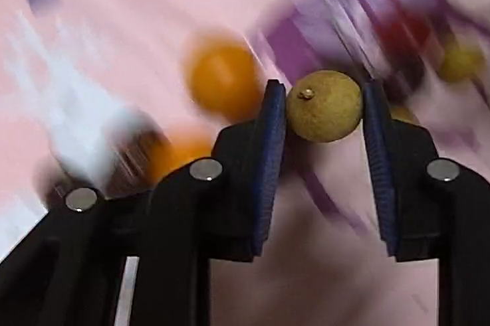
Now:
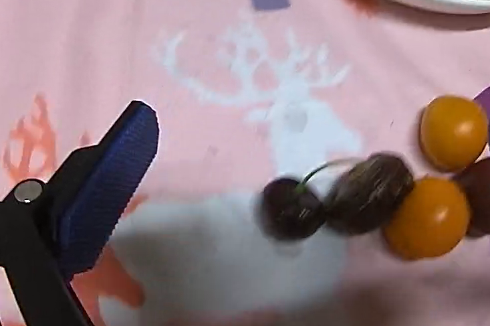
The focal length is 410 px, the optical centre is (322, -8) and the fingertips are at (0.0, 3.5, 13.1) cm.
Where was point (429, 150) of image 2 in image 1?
[195, 96]
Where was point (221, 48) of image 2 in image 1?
[3, 56]
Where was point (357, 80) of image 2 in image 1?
[125, 47]
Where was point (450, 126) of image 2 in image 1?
[202, 68]
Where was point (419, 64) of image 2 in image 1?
[193, 10]
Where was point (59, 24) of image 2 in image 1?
out of view
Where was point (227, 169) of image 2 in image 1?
[18, 167]
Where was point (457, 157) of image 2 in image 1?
[210, 98]
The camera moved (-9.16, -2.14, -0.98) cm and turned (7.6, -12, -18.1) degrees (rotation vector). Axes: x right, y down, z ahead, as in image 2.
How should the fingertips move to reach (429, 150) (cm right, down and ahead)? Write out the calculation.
In image 1: (195, 96)
Lens distortion: too large to triangulate
Depth: about 18.9 cm
Right of the camera: about 5.3 cm
Down from the camera: about 7.9 cm
From the fingertips = (right, down, depth) - fingertips = (5.3, 7.9, 18.9) - (0.0, 3.5, 13.1) = (5.3, 4.4, 5.8) cm
Between the fingers? no
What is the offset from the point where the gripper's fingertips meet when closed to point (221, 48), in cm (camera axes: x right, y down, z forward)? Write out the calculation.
In image 1: (3, 56)
Lens distortion: too large to triangulate
Depth: about 22.0 cm
Right of the camera = (x - centre x) * depth / focal length = (221 - 322) * 22.0 / 410 = -5.4 cm
Down from the camera = (y - centre y) * depth / focal length = (48 - (-8)) * 22.0 / 410 = 3.0 cm
From the fingertips = (right, down, depth) - fingertips = (-5.4, 3.0, 22.0) - (0.0, 3.5, 13.1) = (-5.4, -0.5, 8.9) cm
Between the fingers? no
